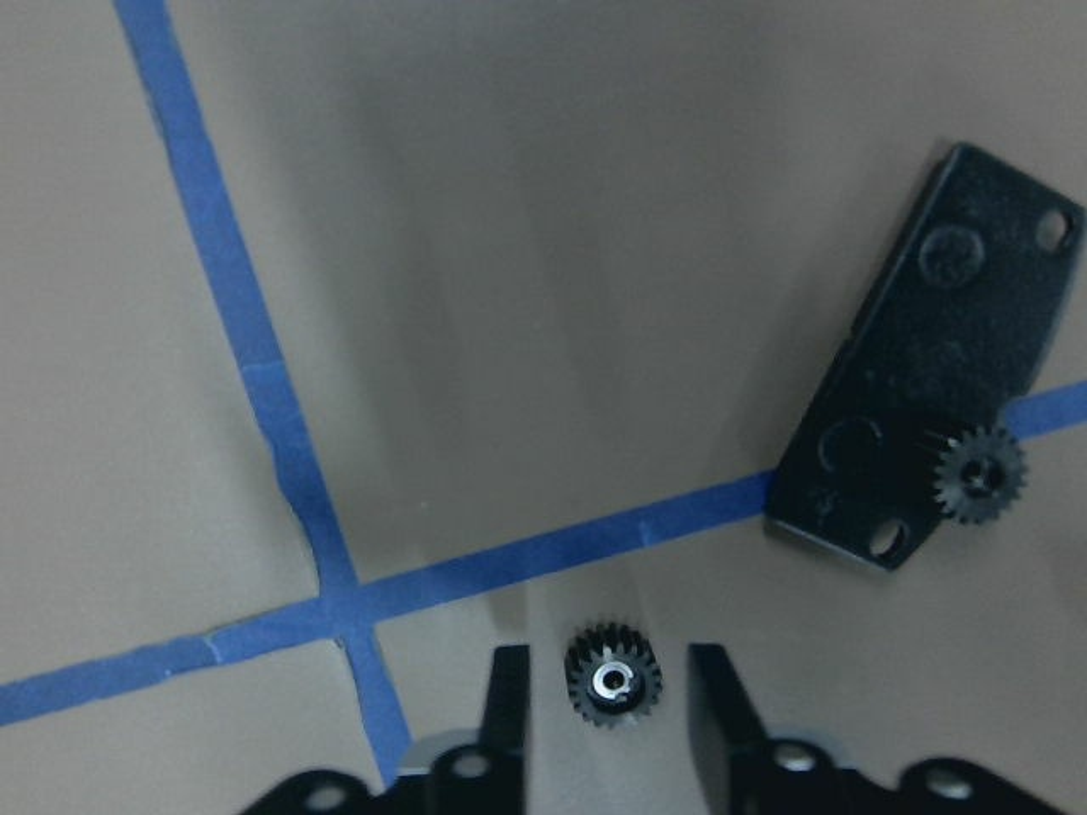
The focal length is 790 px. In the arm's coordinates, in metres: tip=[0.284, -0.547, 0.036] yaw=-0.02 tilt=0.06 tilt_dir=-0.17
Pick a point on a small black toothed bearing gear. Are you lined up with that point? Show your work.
Small black toothed bearing gear: at (613, 671)
Going straight down, the gripper lands at: (593, 635)
Offset right in the picture ≈ 0.004 m
Offset up in the picture ≈ -0.009 m
Picture right, in the arm's axes = (cos(yaw), sin(yaw)) = (cos(-0.02), sin(-0.02)) = (1.000, -0.020)
Picture up, in the arm's axes = (-sin(yaw), cos(yaw)) = (0.020, 1.000)
Move = offset right * picture right + offset up * picture up = 0.004 * (1.000, -0.020) + (-0.009) * (0.020, 1.000) = (0.004, -0.009) m
Goal = tip + move = (0.284, -0.547) + (0.004, -0.009) = (0.288, -0.556) m
Distance to move = sqrt(0.004^2 + (-0.009)^2) = 0.010 m
Lined up (within 0.02 m)? 0.010 < 0.02, so yes
